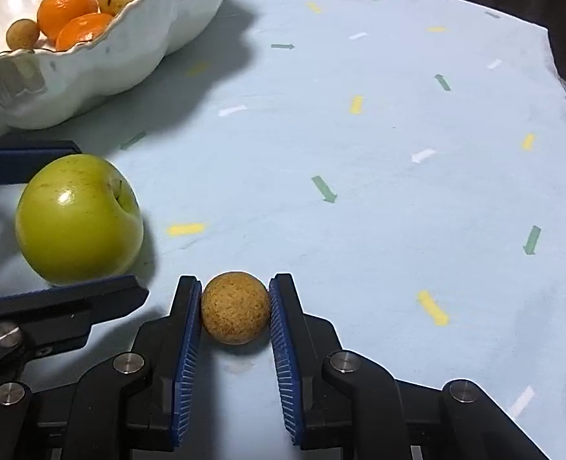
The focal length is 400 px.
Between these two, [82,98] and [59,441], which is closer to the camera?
[59,441]

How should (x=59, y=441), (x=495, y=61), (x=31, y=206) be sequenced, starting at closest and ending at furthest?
(x=59, y=441) < (x=31, y=206) < (x=495, y=61)

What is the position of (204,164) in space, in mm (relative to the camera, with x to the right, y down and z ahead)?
(-35, -29, 174)

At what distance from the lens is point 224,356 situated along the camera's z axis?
0.410ft

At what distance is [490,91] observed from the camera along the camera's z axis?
203 millimetres

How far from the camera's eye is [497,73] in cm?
21.3

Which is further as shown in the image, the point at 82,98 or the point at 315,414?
the point at 82,98

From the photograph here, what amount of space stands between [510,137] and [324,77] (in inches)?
4.31

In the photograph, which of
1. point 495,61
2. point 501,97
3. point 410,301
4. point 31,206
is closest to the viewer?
point 31,206

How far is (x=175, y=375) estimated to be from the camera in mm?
78

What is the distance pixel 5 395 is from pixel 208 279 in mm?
87

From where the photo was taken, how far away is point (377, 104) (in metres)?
0.198

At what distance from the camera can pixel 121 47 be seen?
147 mm

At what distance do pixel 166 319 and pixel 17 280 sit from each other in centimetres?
8.8

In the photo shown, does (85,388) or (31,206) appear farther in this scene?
(31,206)

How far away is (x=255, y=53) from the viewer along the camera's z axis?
0.228 meters

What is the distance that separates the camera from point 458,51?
0.228m

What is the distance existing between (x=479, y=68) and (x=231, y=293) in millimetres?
212

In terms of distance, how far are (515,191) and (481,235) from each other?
0.034 metres

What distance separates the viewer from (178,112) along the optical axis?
0.195 metres

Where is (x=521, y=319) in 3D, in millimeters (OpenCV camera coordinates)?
(88, 35, 125)

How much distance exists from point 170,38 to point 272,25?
4.00 inches

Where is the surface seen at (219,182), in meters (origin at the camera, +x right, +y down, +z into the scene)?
(-0.027, -0.020, 0.168)
